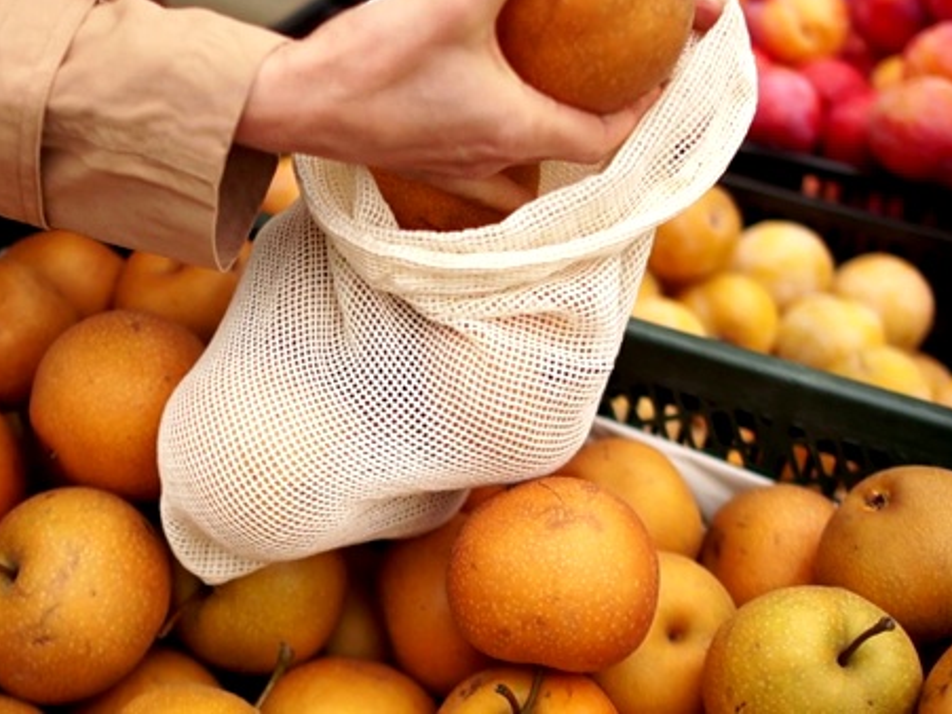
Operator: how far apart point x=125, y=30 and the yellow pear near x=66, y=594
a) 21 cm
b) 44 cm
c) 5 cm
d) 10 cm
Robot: a
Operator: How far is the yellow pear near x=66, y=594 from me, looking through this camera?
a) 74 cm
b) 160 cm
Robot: a
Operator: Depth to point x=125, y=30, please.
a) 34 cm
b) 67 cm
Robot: b
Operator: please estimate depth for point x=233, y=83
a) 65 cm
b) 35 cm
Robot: a
